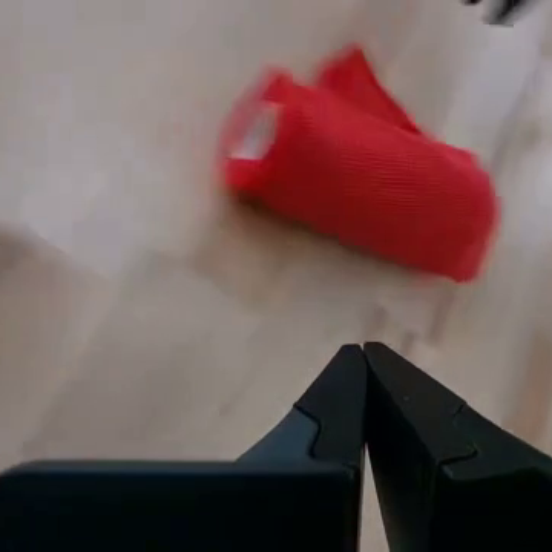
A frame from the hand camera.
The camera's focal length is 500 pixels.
| the red cloth @ (390,190) end-to-end length (m) | 0.115 |
